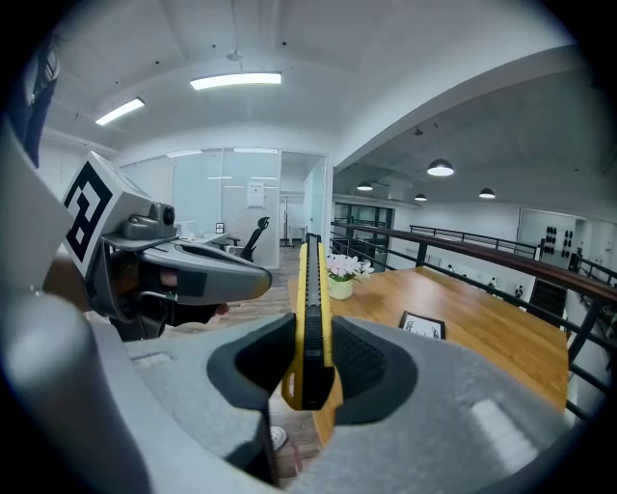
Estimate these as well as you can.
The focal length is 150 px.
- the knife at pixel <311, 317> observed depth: 0.3 feet.
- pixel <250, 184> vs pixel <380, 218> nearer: Pixel <250, 184>.
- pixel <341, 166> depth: 8.9 feet.
